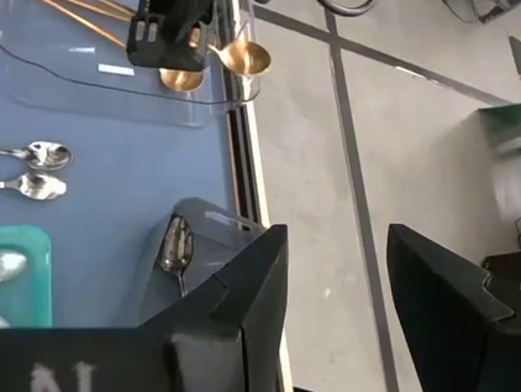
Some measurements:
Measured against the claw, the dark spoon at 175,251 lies left.
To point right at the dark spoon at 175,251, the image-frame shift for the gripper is down.
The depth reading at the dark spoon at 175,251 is 43.6 cm.
